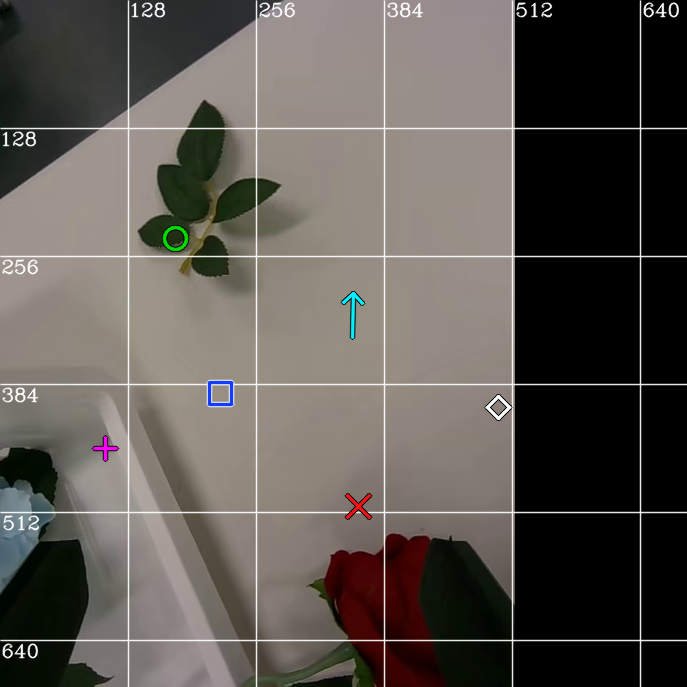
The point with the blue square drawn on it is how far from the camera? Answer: 30.1 cm
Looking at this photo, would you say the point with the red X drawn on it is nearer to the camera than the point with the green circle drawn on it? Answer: Yes
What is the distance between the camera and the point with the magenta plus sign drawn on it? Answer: 30.3 cm
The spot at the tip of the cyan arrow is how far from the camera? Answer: 29.3 cm
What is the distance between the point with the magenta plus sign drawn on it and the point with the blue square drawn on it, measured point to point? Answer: 9.2 cm
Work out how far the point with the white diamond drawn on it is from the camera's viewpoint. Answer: 26.5 cm
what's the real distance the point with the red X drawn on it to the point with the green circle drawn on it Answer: 22.9 cm
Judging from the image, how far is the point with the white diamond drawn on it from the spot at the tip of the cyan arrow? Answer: 11.8 cm
